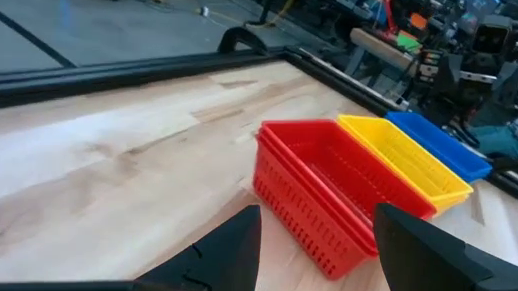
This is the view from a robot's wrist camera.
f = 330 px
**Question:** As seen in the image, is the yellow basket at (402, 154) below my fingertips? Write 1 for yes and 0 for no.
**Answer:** 0

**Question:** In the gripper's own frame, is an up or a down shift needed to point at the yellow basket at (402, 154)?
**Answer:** down

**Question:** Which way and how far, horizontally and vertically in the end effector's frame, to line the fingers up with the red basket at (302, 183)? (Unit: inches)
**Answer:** right: 0.1 / down: 2.1

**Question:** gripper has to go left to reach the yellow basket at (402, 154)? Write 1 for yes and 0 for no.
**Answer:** 0

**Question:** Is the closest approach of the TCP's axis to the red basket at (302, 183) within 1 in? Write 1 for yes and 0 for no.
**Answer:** 0

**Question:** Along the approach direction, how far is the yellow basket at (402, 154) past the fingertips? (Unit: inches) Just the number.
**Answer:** 12.2

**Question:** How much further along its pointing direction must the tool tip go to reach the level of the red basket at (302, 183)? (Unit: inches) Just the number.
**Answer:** 5.9

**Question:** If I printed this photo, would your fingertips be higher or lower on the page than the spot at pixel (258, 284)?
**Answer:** higher

